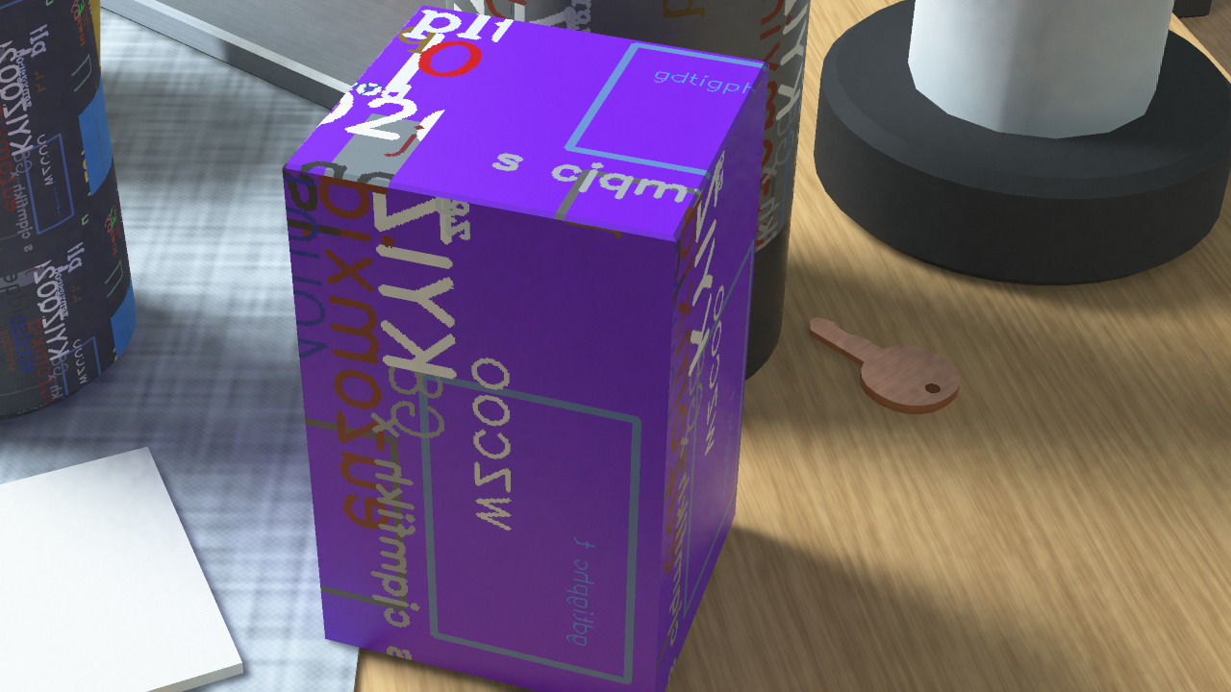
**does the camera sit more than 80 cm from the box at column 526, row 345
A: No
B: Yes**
A

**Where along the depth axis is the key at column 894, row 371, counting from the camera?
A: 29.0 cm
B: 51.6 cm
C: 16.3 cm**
B

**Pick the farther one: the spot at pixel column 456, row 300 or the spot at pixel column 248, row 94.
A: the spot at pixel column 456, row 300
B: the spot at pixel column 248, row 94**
B

